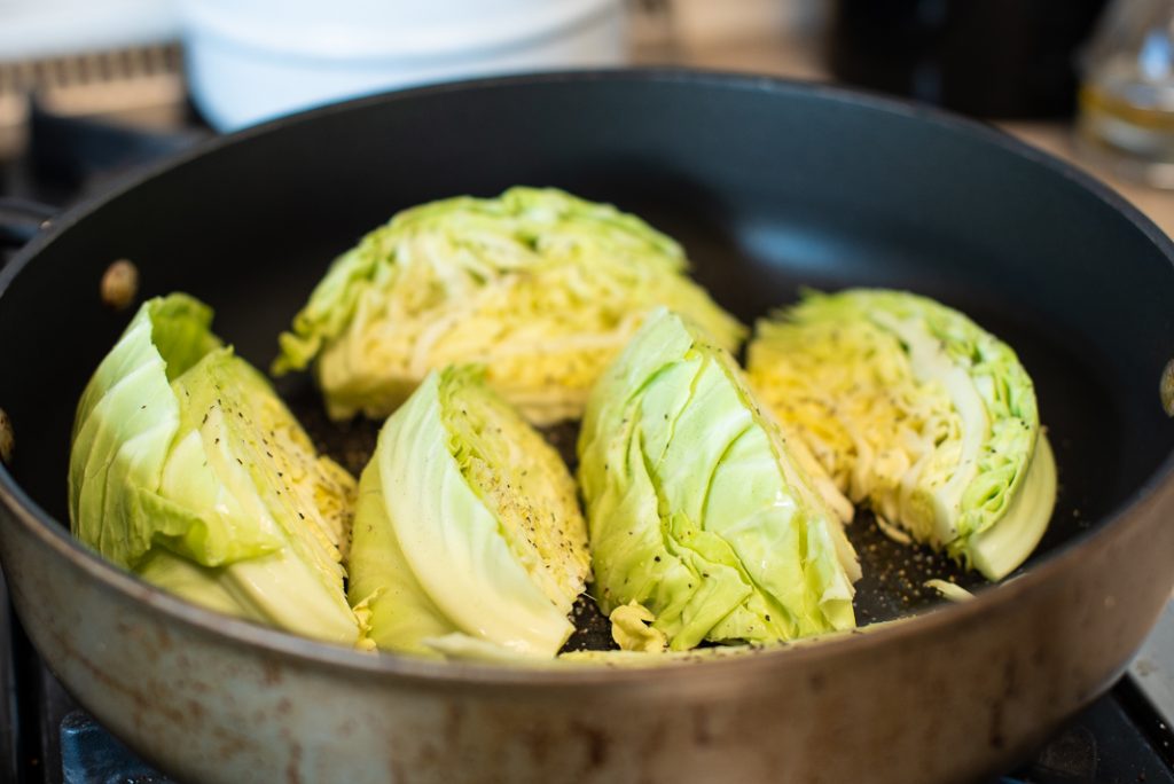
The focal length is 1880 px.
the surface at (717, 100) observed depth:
54.6 cm.
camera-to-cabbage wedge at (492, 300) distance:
53.0 cm.
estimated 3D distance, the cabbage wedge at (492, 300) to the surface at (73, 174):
16.9 cm.
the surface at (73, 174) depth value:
61.2 cm.
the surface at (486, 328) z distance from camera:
52.6 cm.
